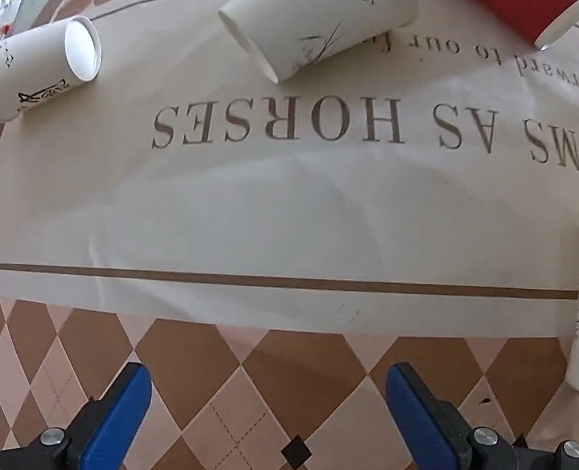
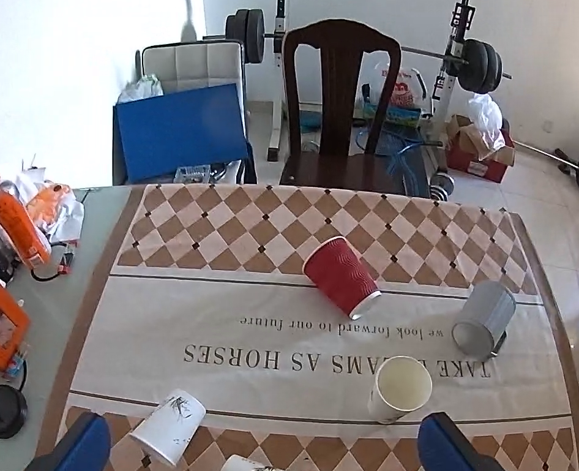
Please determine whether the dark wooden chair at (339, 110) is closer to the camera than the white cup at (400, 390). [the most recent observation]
no
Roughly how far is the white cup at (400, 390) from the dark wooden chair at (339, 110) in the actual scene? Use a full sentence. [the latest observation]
The Euclidean distance from the white cup at (400, 390) to the dark wooden chair at (339, 110) measures 46.2 inches.
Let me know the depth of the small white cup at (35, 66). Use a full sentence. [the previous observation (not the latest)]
The distance from the camera to the small white cup at (35, 66) comes out to 6.7 inches.
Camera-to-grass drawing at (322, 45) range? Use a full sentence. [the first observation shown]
Along the camera's viewing axis, the grass drawing at (322, 45) is 6.1 inches out.
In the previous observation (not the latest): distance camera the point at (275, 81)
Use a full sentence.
Along the camera's viewing axis, the point at (275, 81) is 7.4 inches out.
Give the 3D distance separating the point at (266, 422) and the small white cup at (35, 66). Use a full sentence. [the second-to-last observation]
Between the point at (266, 422) and the small white cup at (35, 66), the distance is 10.7 inches.
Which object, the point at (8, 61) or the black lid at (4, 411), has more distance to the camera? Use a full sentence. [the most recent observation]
Looking at the point at (8, 61) and the black lid at (4, 411), the one further back is the point at (8, 61).
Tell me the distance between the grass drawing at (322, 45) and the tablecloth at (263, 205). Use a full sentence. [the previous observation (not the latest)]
Measured in 3D, the distance from the grass drawing at (322, 45) to the tablecloth at (263, 205) is 3.5 inches.
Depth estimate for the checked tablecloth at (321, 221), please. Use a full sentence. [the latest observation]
The z-distance from the camera to the checked tablecloth at (321, 221) is 29.2 inches.
